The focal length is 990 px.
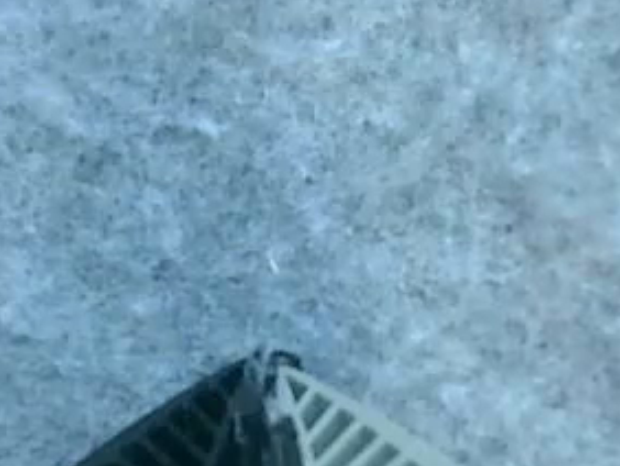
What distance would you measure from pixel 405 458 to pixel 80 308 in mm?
76

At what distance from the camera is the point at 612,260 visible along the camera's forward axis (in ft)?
0.54

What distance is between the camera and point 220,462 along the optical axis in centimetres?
11.7

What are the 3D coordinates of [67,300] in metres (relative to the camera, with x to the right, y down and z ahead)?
(-0.040, 0.011, 0.164)

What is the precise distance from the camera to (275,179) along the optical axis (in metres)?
0.17

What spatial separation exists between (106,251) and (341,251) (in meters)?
0.04

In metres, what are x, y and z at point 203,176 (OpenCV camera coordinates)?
(-0.018, -0.009, 0.165)

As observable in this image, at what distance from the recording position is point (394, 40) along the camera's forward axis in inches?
6.52

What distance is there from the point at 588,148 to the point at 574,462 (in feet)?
0.17

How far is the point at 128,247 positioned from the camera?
6.47 inches

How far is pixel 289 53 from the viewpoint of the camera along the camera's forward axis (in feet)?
0.54

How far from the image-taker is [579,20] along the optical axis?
0.17m

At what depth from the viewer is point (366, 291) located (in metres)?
0.17

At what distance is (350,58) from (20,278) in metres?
0.07

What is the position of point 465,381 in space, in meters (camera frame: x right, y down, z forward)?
(0.026, 0.025, 0.165)

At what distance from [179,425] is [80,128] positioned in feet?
0.21

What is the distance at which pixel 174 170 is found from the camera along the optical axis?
16.4cm
